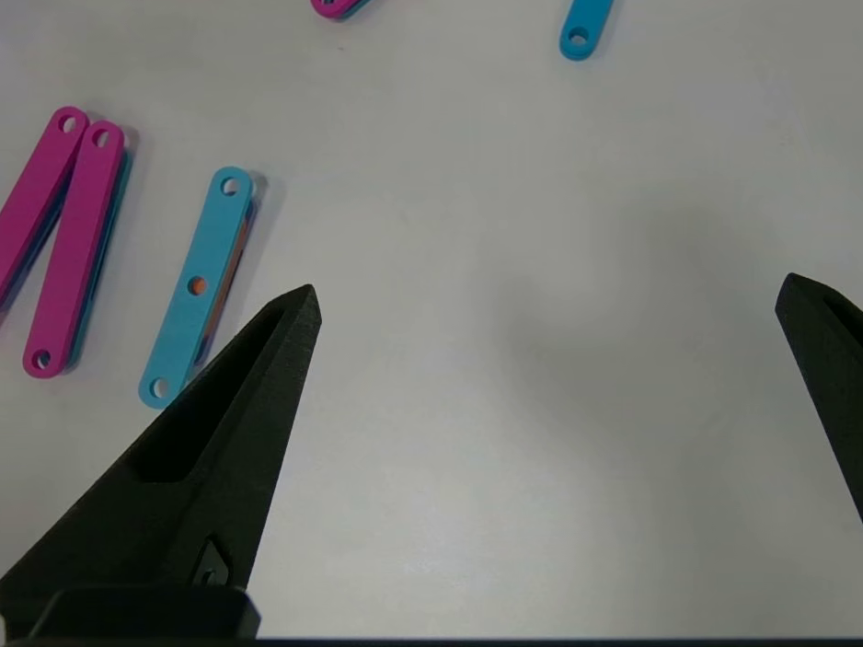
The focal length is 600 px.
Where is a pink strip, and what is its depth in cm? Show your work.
Pixel: (104, 142)
Edge pixels: (41, 377), (109, 122)
Apparent span = √((109 - 41)² + (377 - 122)²) = 264 px
Physical span ≈ 12.8 cm
Depth = focal length · physical span / apparent span = 600 · 12.8 / 264 = 29.1 cm
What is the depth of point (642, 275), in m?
0.276
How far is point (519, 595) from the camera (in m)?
0.258
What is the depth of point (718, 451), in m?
0.261
